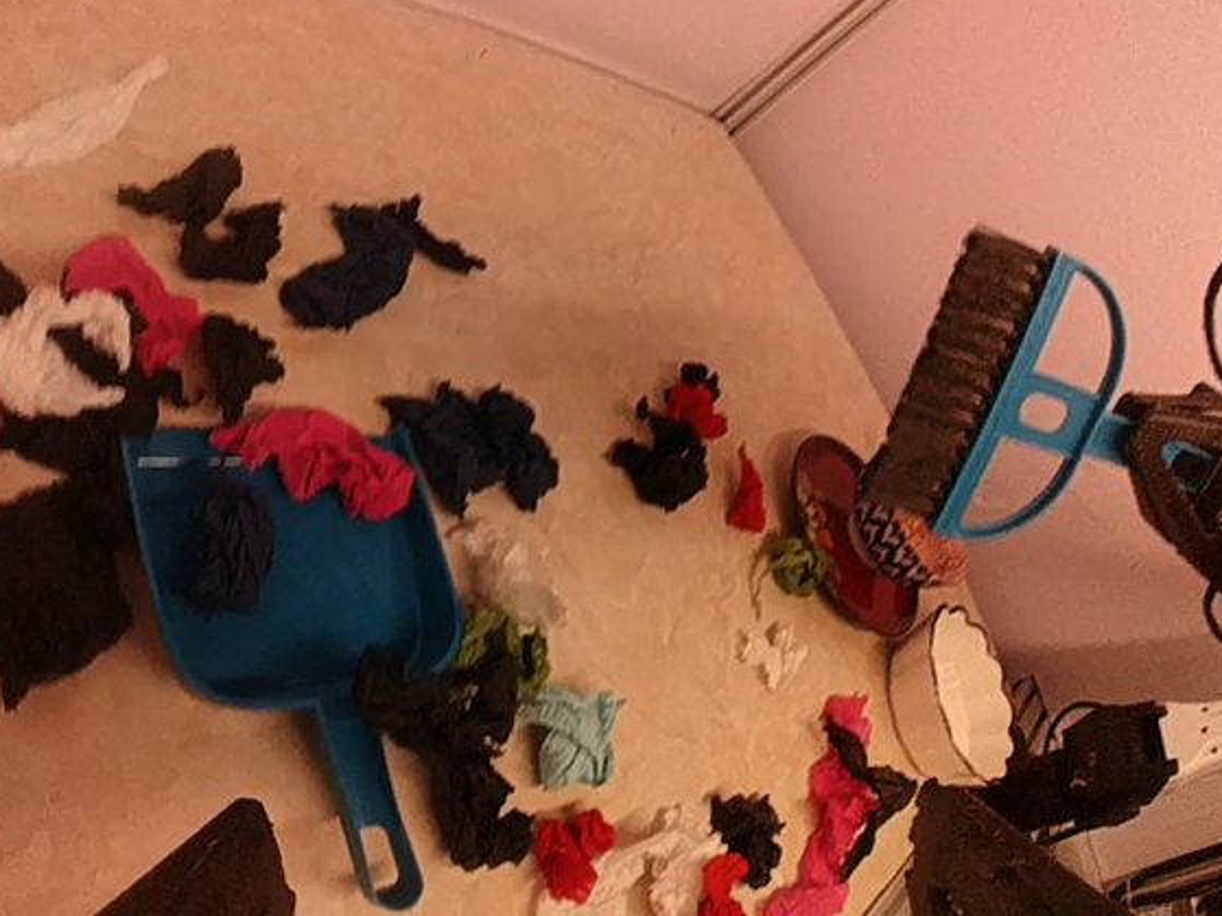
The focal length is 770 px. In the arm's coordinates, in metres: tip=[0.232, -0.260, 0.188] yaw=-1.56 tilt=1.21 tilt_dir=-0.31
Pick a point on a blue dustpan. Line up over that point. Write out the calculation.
Blue dustpan: at (350, 586)
Where the gripper would land: (240, 884)
Gap right in the picture ≈ 0.024 m
Gap up in the picture ≈ 0.117 m
Picture right, in the arm's axes = (cos(yaw), sin(yaw)) = (cos(-1.56), sin(-1.56)) = (0.011, -1.000)
Picture up, in the arm's axes = (-sin(yaw), cos(yaw)) = (1.000, 0.011)
Move = gap right × picture right + gap up × picture up = 0.024 × (0.011, -1.000) + 0.117 × (1.000, 0.011) = (0.117, -0.023) m
New position = tip + move = (0.232, -0.260) + (0.117, -0.023) = (0.349, -0.283) m
Distance to move = √(0.117² + (-0.023)²) = 0.119 m
Already lined up (within 0.02 m)? 0.119 ≥ 0.02, so no
